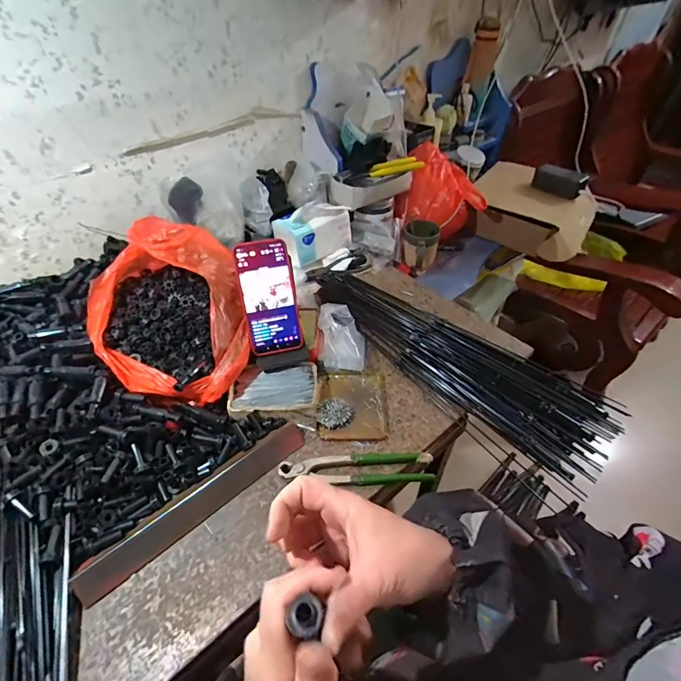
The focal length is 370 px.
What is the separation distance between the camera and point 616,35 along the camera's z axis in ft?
6.00

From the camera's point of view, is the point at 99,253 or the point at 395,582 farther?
the point at 99,253

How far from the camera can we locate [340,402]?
0.56 metres

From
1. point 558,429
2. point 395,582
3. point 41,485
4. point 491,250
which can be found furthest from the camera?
point 491,250

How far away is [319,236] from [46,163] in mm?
471

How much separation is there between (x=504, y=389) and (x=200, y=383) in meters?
0.44

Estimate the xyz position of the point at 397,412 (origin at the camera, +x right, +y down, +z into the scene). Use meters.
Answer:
(0.087, 0.110, 0.568)

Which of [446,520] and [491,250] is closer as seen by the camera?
[446,520]

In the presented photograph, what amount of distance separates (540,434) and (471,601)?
351mm

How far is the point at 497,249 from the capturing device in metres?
1.05

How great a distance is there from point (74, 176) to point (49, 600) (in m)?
0.62

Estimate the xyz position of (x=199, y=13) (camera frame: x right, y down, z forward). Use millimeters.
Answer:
(-238, -553, 628)

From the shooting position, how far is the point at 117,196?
696mm

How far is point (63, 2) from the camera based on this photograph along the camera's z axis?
52.0 centimetres

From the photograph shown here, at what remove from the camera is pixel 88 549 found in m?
0.42

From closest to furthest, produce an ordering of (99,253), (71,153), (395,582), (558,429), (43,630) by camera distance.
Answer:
(395,582)
(43,630)
(558,429)
(71,153)
(99,253)

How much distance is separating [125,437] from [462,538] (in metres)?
0.41

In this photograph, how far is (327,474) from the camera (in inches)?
19.60

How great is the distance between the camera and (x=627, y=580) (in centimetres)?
27.1

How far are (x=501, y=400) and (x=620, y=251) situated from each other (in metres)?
1.40

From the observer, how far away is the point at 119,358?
20.08 inches

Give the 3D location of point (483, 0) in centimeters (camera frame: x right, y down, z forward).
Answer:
(40.3, -95.9, 104.8)

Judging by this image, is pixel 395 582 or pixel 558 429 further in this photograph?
pixel 558 429
